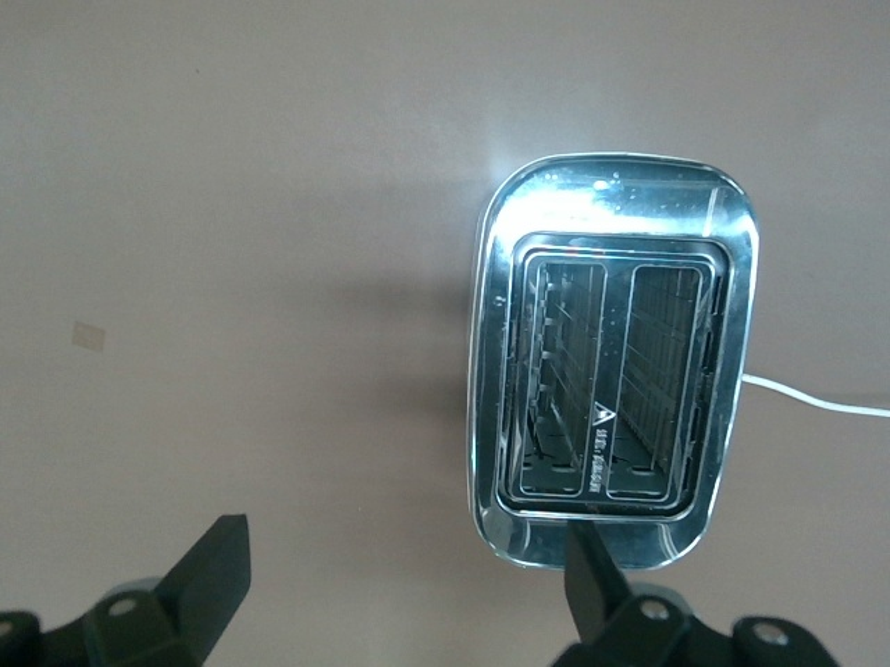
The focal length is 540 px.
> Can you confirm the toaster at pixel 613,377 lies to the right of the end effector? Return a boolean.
true
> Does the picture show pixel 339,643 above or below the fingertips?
below
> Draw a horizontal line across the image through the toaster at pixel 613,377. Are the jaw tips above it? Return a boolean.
false
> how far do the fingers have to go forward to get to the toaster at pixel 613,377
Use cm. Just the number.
14.5
